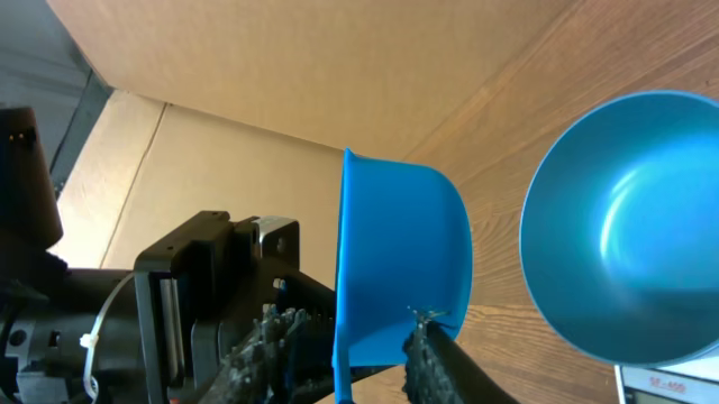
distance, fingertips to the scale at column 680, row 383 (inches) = 11
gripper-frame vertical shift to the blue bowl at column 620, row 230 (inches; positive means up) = -3
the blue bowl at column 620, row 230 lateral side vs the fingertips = right
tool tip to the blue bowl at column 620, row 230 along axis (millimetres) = 180
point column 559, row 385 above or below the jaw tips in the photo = below
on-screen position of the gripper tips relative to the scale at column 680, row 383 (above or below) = above
